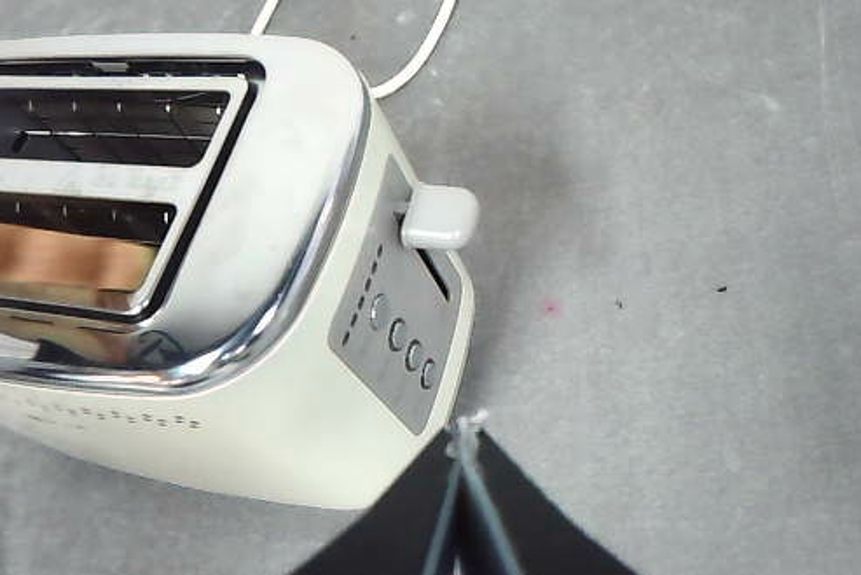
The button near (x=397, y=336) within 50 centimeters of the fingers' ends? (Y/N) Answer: Y
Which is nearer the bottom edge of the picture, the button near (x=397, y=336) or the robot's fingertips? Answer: the robot's fingertips
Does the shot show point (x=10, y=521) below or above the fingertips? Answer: below
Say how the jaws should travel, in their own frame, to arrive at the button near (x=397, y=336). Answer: 3.1 centimeters to the left; 6.0 centimeters down; 17.6 centimeters forward
